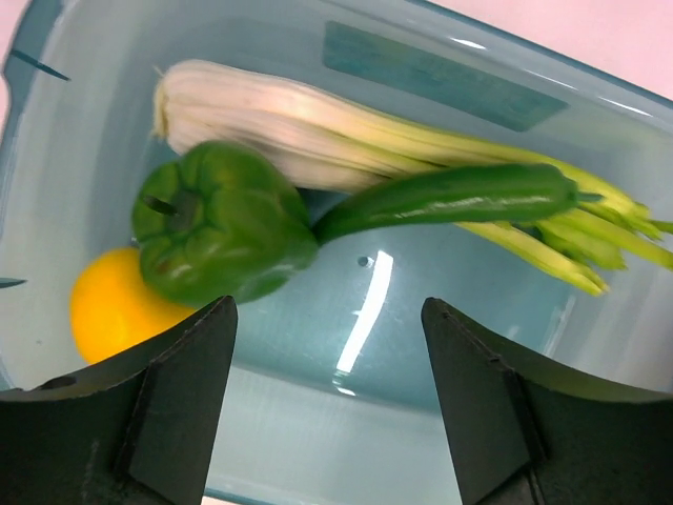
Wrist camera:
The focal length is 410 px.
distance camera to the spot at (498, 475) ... 8.6 centimeters
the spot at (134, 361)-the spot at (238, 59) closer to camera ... the spot at (134, 361)
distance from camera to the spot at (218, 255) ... 18.3 centimeters
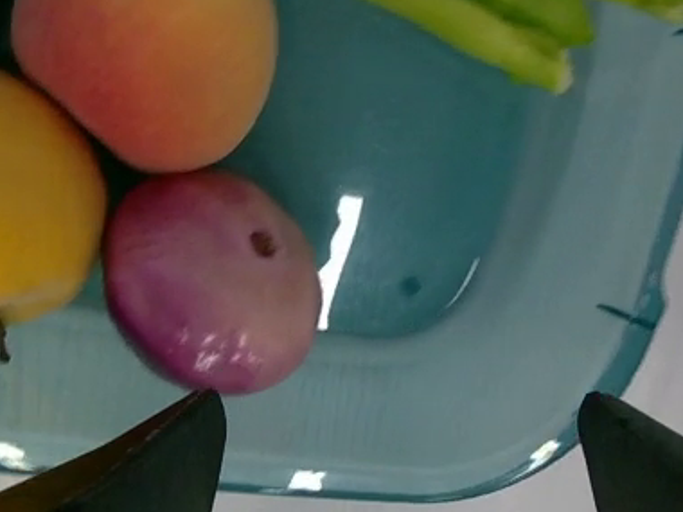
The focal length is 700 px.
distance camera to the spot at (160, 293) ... 21.7 centimeters
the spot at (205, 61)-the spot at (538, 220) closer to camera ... the spot at (205, 61)
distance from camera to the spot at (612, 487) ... 12.3 centimeters
